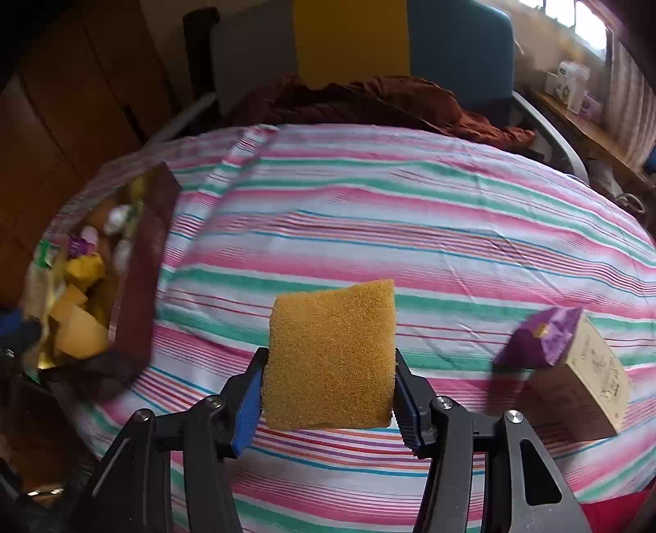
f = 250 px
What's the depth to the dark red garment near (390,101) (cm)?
37.3cm from the camera.

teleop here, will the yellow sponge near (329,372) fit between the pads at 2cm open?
no

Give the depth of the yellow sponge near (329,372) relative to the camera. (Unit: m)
0.096m from the camera.

